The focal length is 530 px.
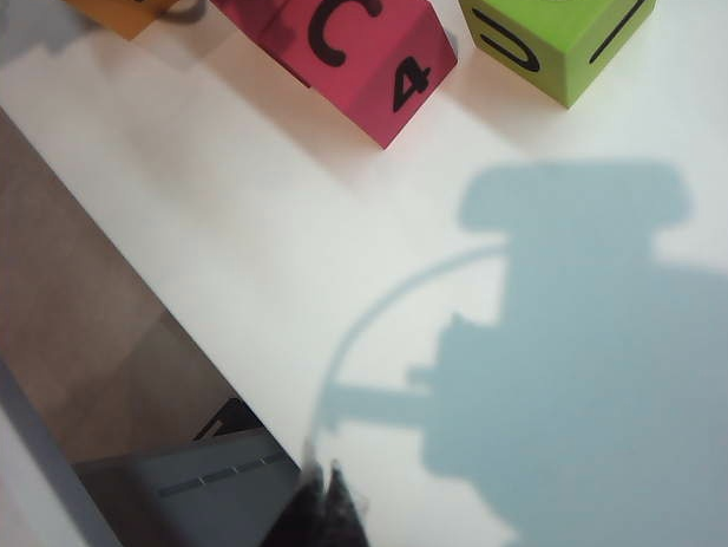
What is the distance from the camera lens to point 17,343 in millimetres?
1417

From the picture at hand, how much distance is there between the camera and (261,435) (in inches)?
30.65

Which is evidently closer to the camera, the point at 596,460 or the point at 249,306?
the point at 596,460

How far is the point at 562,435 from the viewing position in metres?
0.215

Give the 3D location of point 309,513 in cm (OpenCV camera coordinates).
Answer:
(-0.8, 3.7, 8.3)

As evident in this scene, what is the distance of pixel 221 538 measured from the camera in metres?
0.542

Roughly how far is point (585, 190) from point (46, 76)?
1.052 ft

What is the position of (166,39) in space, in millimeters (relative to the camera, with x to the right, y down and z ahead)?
(-110, -130, 303)

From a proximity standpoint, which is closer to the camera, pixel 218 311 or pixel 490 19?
pixel 490 19

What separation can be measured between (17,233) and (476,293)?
1551mm

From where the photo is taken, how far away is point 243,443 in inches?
28.54

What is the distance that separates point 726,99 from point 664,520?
0.528ft

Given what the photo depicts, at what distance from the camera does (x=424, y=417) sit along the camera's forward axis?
0.774 feet

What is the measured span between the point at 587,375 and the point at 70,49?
34.0 centimetres

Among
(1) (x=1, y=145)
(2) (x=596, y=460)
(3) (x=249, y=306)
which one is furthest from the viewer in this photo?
(1) (x=1, y=145)

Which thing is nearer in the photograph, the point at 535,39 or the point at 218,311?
the point at 535,39

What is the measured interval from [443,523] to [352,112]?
0.574 ft

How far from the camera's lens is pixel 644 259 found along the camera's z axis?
0.209 meters

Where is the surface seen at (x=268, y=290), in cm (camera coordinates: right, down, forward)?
(-4.8, 0.8, 26.8)

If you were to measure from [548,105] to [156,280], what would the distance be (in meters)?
0.215

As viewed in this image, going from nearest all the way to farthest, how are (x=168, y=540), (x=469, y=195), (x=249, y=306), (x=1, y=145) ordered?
(x=469, y=195) → (x=249, y=306) → (x=168, y=540) → (x=1, y=145)

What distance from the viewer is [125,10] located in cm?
29.2

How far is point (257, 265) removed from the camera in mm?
272
